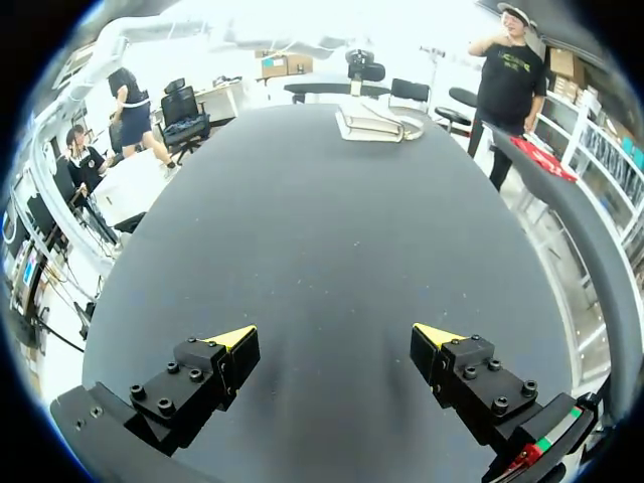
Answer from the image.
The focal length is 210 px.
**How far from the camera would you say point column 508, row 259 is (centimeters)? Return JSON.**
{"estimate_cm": 23.1}

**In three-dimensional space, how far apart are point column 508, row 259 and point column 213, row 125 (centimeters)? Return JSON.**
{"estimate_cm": 365.5}

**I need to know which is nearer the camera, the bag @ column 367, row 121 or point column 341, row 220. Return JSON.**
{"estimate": "point column 341, row 220"}

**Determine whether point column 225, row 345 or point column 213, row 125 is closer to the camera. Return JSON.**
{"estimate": "point column 225, row 345"}

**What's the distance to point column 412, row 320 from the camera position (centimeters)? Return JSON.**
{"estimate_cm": 18.3}

